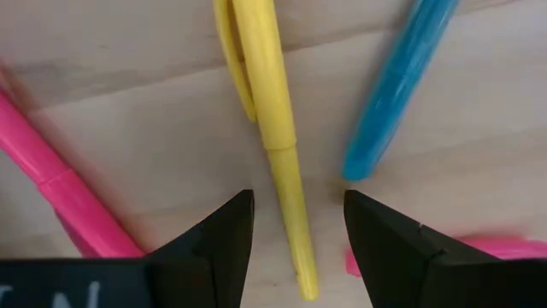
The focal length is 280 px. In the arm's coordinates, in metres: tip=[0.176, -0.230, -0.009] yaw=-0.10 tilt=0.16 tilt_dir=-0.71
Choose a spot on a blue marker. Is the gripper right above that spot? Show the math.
Blue marker: at (398, 85)
Spot straight below the gripper: (301, 204)
Offset right in the image ≈ 0.030 m
Offset up in the image ≈ 0.046 m
Image right, in the arm's axes = (cos(yaw), sin(yaw)) = (cos(-0.10), sin(-0.10)) = (0.995, -0.100)
Image up, in the arm's axes = (-sin(yaw), cos(yaw)) = (0.100, 0.995)
Move = offset right × image right + offset up × image up = 0.030 × (0.995, -0.100) + 0.046 × (0.100, 0.995) = (0.034, 0.043) m
Target = tip + move = (0.176, -0.230) + (0.034, 0.043) = (0.210, -0.187) m
Distance to move = √(0.034² + 0.043²) = 0.055 m
Lined up (within 0.02 m)? 0.055 ≥ 0.02, so no
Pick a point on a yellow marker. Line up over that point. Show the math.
Yellow marker: at (277, 162)
Spot straight below the gripper: (301, 204)
Offset right in the image ≈ -0.010 m
Offset up in the image ≈ 0.020 m
Image right, in the arm's axes = (cos(yaw), sin(yaw)) = (cos(-0.10), sin(-0.10)) = (0.995, -0.100)
Image up, in the arm's axes = (-sin(yaw), cos(yaw)) = (0.100, 0.995)
Move = offset right × image right + offset up × image up = -0.010 × (0.995, -0.100) + 0.020 × (0.100, 0.995) = (-0.008, 0.021) m
Target = tip + move = (0.176, -0.230) + (-0.008, 0.021) = (0.168, -0.209) m
Distance to move = √((-0.008)² + 0.021²) = 0.022 m
Lined up before moving (within 0.02 m)? 0.022 ≥ 0.02, so no
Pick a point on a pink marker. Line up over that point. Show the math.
Pink marker: at (61, 188)
Spot straight below the gripper: (301, 204)
Offset right in the image ≈ -0.089 m
Offset up in the image ≈ 0.012 m
Image right, in the arm's axes = (cos(yaw), sin(yaw)) = (cos(-0.10), sin(-0.10)) = (0.995, -0.100)
Image up, in the arm's axes = (-sin(yaw), cos(yaw)) = (0.100, 0.995)
Move = offset right × image right + offset up × image up = -0.089 × (0.995, -0.100) + 0.012 × (0.100, 0.995) = (-0.087, 0.021) m
Target = tip + move = (0.176, -0.230) + (-0.087, 0.021) = (0.089, -0.209) m
Distance to move = √((-0.087)² + 0.021²) = 0.089 m
Lined up before moving (within 0.02 m)? 0.089 ≥ 0.02, so no
